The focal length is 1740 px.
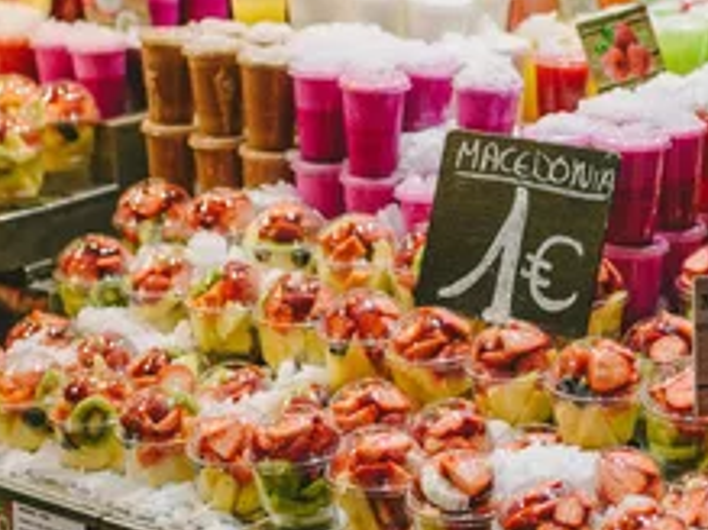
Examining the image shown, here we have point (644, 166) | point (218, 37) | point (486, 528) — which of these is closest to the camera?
point (486, 528)

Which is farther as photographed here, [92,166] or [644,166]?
[92,166]

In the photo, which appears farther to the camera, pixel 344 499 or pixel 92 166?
pixel 92 166

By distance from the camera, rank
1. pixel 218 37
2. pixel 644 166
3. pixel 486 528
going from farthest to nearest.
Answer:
pixel 218 37 > pixel 644 166 > pixel 486 528

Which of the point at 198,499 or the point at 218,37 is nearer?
the point at 198,499

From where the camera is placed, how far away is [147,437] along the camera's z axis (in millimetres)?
2316

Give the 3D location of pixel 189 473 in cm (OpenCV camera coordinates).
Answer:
(-22, 28, 236)

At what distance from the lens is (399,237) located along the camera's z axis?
9.08 ft

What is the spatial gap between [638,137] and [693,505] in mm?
789

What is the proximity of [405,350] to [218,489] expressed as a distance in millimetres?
307

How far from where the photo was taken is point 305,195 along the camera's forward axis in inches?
119

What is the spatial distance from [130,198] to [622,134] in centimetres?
89

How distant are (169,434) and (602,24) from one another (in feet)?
3.77

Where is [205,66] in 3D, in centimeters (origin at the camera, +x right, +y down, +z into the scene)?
(-27, -36, 316)

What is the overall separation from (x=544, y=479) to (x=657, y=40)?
4.61 ft

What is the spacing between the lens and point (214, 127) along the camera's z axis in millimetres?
3224

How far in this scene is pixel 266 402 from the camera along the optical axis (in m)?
2.33

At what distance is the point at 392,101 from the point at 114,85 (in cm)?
99

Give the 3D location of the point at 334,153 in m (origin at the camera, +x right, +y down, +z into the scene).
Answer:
(-0.03, -0.19, 2.99)

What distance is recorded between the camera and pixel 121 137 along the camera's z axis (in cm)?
363

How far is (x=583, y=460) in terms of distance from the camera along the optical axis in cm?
209

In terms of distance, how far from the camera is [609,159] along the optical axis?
7.64 ft

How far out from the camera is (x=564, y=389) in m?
2.22
